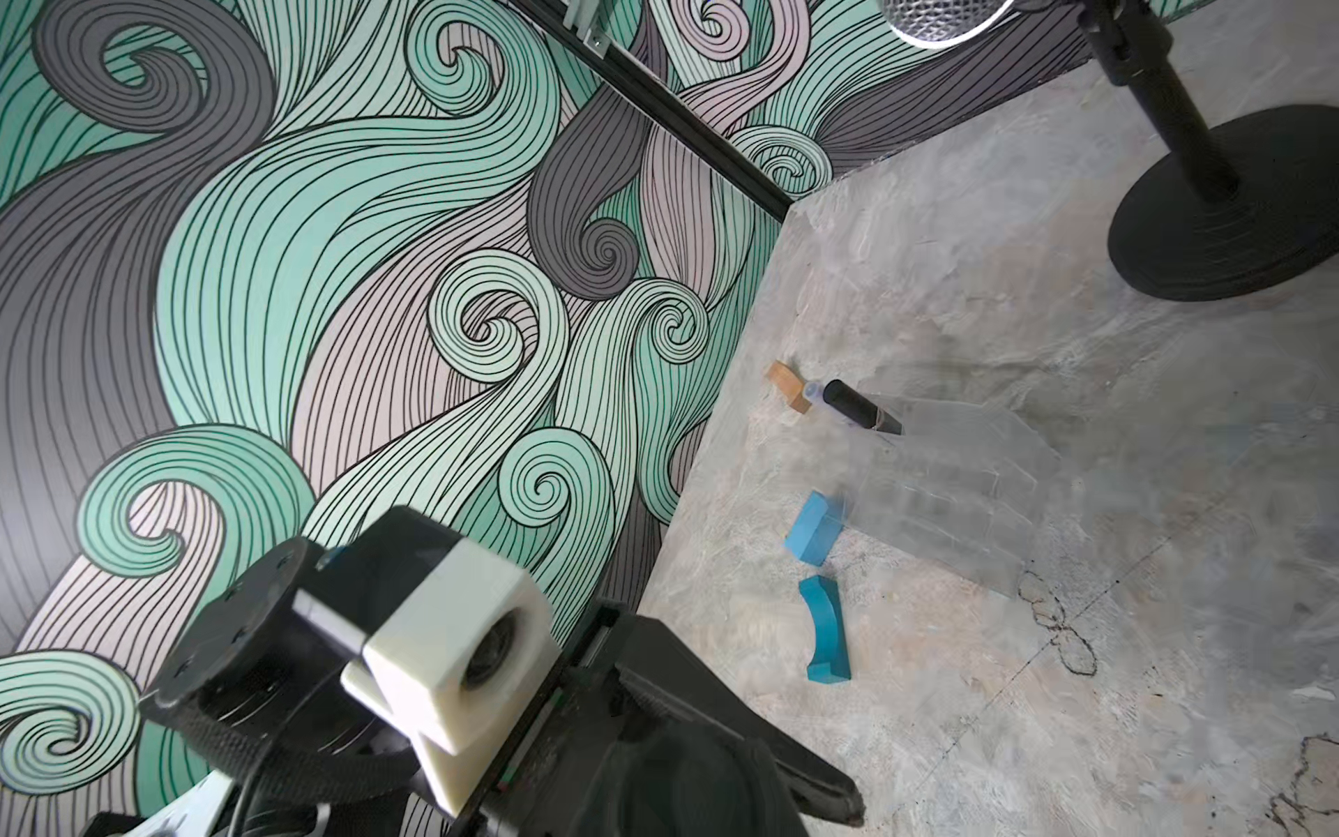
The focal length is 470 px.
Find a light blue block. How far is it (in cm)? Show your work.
Location: (816, 530)
Endpoints: (800, 559), (831, 501)
Size in the image = √((831 − 800)² + (559 − 501)²) = 66 px
Physical size ≈ 5.7 cm
Depth = focal length × physical size ÷ size in the image = 470 × 5.7 ÷ 66 = 40.6 cm
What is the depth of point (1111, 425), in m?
0.282
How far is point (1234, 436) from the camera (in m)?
0.240
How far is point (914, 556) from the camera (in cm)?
35.6
